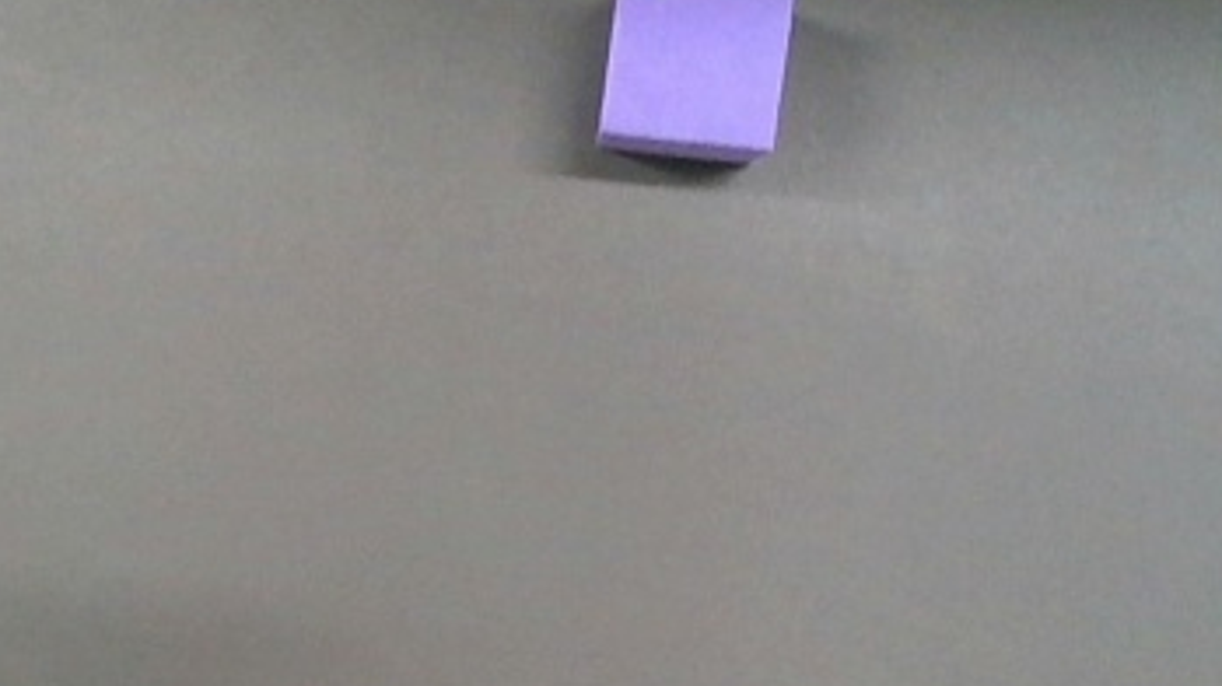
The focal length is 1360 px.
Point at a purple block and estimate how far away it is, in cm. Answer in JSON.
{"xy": [702, 33], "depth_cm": 47.0}
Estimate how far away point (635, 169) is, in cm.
53.6
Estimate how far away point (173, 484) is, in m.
0.573
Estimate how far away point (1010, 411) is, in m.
0.538
